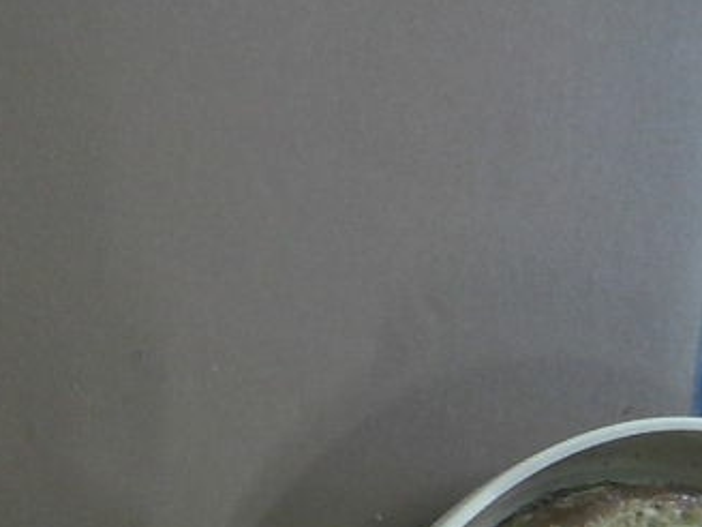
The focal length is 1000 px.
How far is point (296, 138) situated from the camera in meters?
0.23

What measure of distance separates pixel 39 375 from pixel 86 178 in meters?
0.04

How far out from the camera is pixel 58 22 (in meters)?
0.20

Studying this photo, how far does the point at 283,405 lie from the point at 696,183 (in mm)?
133

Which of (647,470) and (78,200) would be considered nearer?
(78,200)

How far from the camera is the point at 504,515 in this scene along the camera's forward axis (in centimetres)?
22.9

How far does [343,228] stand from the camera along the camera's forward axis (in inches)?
9.03

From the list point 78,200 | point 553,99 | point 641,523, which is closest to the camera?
point 78,200

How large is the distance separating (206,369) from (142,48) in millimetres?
69

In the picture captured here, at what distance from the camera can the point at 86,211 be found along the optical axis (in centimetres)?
20.1

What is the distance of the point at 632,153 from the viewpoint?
27.1 cm

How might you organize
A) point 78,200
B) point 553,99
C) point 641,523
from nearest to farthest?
point 78,200, point 641,523, point 553,99

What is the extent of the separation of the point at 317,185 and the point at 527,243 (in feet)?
0.19

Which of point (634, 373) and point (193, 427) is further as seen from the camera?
point (634, 373)

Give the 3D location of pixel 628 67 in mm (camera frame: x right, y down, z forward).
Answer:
(71, -50, 271)

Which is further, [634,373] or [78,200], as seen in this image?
[634,373]

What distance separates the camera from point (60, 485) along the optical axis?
0.641 ft

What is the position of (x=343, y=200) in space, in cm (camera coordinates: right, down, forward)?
(-0.2, -1.4, 23.0)

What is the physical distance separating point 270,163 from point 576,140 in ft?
0.28

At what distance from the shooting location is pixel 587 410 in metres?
0.26

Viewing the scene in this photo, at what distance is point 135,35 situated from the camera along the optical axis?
0.684ft

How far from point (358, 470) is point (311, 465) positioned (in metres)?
0.01

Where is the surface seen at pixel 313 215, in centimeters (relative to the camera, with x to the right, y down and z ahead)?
(-0.9, -1.1, 22.6)
